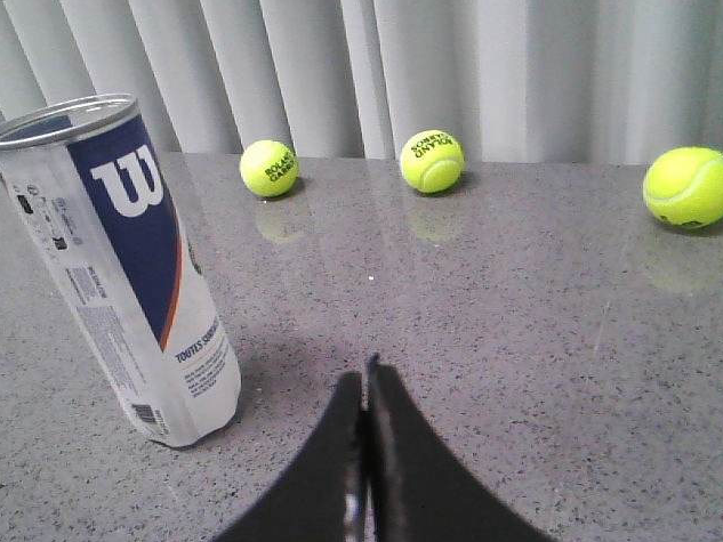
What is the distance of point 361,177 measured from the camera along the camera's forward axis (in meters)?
0.693

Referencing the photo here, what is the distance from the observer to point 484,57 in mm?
621

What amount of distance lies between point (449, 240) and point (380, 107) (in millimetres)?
256

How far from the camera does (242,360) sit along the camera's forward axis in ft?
1.405

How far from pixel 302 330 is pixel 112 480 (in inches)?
6.48

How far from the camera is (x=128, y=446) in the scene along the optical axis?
1.219 feet

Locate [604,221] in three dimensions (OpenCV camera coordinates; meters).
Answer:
(0.217, -0.044, 0.506)

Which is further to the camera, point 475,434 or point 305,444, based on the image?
point 475,434

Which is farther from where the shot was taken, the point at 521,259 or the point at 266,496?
the point at 521,259

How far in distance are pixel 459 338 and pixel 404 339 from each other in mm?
40

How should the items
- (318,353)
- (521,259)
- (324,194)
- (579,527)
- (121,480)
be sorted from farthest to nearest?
(324,194) → (521,259) → (318,353) → (121,480) → (579,527)

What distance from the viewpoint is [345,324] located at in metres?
0.444

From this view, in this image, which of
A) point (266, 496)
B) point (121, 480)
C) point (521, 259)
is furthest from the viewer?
point (521, 259)

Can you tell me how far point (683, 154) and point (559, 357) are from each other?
212 mm

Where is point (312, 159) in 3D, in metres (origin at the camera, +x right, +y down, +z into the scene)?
(-0.068, -0.156, 0.778)

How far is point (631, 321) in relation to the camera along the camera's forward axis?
391 mm

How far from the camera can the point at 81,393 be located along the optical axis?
1.405 ft

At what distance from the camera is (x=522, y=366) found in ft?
1.220

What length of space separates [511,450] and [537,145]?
1.377 ft

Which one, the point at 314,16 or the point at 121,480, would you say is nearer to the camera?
the point at 121,480

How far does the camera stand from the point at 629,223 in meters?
0.499

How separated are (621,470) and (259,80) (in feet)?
2.155

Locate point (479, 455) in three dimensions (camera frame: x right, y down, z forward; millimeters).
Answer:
(66, 103, 319)
